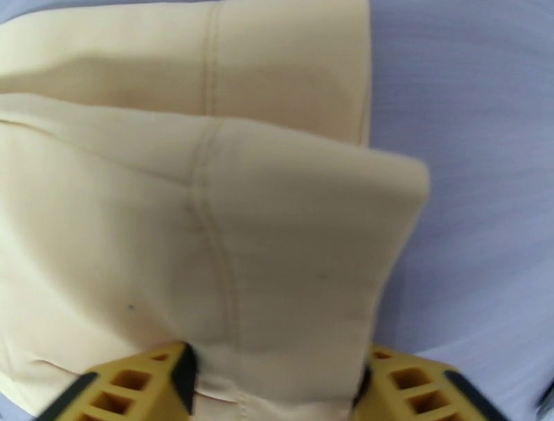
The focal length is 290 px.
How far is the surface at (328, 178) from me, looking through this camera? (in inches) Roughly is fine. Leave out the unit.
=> 3
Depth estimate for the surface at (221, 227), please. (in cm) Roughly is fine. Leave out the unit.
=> 7
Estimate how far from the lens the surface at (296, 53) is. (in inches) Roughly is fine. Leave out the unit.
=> 3
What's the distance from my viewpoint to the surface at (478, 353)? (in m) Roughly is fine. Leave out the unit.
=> 0.09
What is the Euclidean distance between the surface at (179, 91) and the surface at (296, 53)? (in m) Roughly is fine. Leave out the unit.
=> 0.03
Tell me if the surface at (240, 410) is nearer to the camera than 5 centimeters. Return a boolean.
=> false
